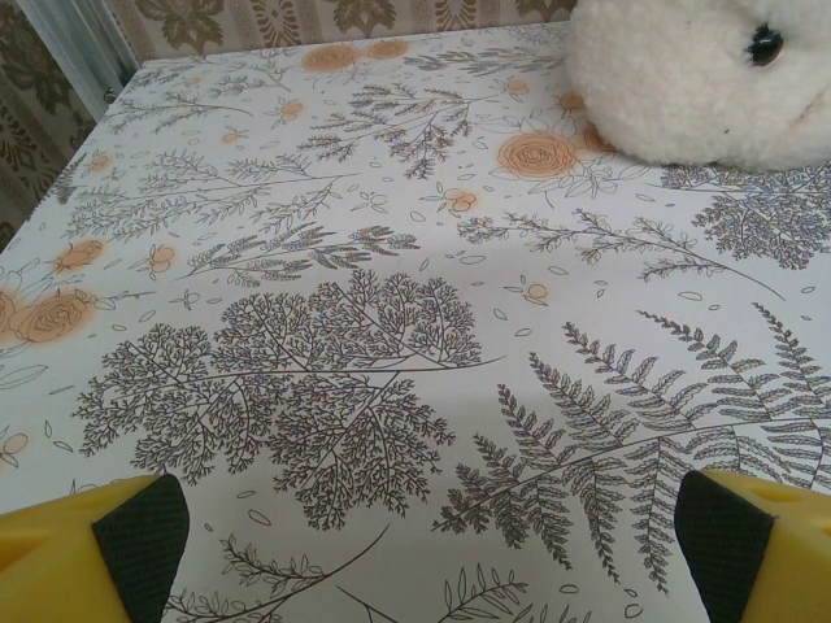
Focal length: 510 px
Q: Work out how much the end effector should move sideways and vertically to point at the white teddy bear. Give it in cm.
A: right: 10.3 centimeters, up: 6.8 centimeters
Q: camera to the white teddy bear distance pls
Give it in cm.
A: 20.1 centimeters
